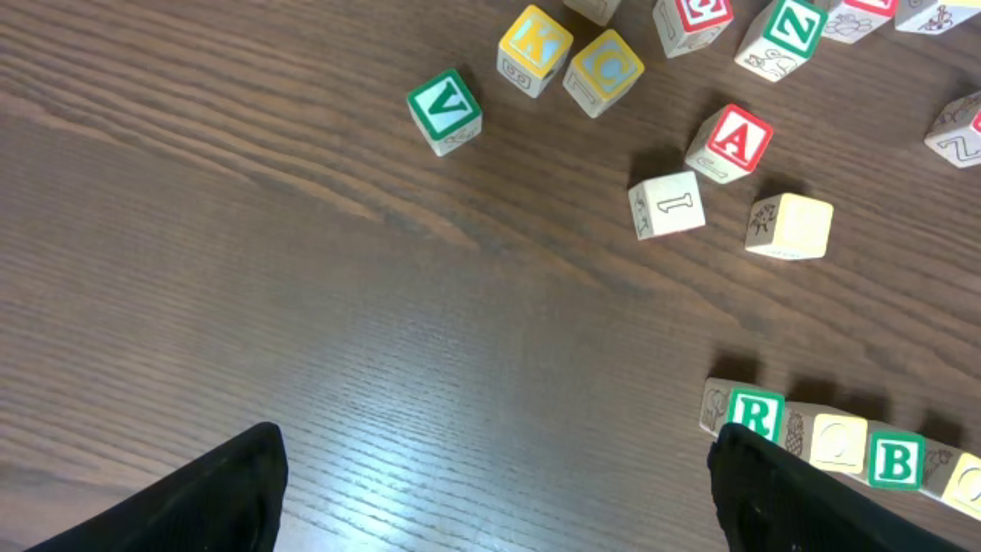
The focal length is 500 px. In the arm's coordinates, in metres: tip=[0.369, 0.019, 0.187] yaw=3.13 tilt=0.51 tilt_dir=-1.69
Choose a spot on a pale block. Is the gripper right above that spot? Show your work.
Pale block: at (666, 200)
Spot straight below the gripper: (471, 352)
Offset right in the image ≈ 0.101 m
Offset up in the image ≈ 0.084 m
Image right, in the arm's axes = (cos(yaw), sin(yaw)) = (cos(3.13), sin(3.13)) = (-1.000, 0.012)
Image up, in the arm's axes = (-sin(yaw), cos(yaw)) = (-0.012, -1.000)
Move = offset right · image right + offset up · image up = 0.101 · (-1.000, 0.012) + 0.084 · (-0.012, -1.000) = (-0.102, -0.083) m
Goal = tip + move = (0.369, 0.019) + (-0.102, -0.083) = (0.267, -0.064) m
Distance to move = √((-0.102)² + (-0.083)²) = 0.132 m
Lined up (within 0.02 m)? 0.132 ≥ 0.02, so no
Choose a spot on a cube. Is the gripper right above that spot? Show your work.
Cube: at (537, 43)
Spot straight below the gripper: (471, 352)
Offset right in the image ≈ 0.032 m
Offset up in the image ≈ 0.166 m
Image right, in the arm's axes = (cos(yaw), sin(yaw)) = (cos(3.13), sin(3.13)) = (-1.000, 0.012)
Image up, in the arm's axes = (-sin(yaw), cos(yaw)) = (-0.012, -1.000)
Move = offset right · image right + offset up · image up = 0.032 · (-1.000, 0.012) + 0.166 · (-0.012, -1.000) = (-0.034, -0.166) m
Goal = tip + move = (0.369, 0.019) + (-0.034, -0.166) = (0.335, -0.147) m
Distance to move = √((-0.034)² + (-0.166)²) = 0.169 m
Lined up (within 0.02 m)? 0.169 ≥ 0.02, so no
